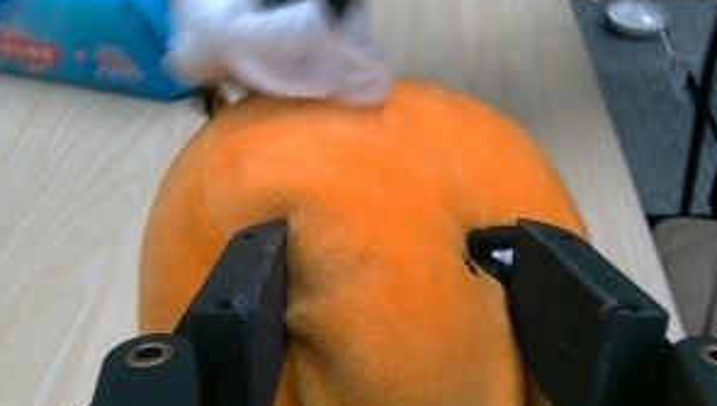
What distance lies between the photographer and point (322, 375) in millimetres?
82

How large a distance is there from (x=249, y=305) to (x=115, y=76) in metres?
0.273

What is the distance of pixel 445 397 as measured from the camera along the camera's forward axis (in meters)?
0.080

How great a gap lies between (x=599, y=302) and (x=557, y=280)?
0.45 inches

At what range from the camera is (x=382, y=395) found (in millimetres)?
79

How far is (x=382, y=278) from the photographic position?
0.288ft

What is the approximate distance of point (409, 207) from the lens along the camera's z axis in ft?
0.338

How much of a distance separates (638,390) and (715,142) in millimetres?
1367

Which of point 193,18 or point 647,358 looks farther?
point 193,18

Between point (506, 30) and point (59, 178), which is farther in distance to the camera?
point (506, 30)

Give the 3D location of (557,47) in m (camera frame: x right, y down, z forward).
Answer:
(0.117, -0.091, 0.314)

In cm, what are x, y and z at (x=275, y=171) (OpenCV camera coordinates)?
(-1.5, -0.6, 9.8)

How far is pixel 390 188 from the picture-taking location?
0.379 ft

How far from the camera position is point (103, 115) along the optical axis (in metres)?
0.299

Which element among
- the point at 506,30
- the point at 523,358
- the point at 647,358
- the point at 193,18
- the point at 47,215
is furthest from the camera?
the point at 506,30

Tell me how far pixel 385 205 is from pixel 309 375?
39mm

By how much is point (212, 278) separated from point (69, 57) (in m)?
0.282

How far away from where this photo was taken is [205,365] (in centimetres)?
6.6

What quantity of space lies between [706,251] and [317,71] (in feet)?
1.018

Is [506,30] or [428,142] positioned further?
[506,30]

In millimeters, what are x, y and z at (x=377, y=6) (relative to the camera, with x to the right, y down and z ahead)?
(13, -132, 361)

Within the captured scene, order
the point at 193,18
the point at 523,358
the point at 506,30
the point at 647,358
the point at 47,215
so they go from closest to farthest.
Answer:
the point at 647,358, the point at 523,358, the point at 193,18, the point at 47,215, the point at 506,30

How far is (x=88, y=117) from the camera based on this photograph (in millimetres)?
299
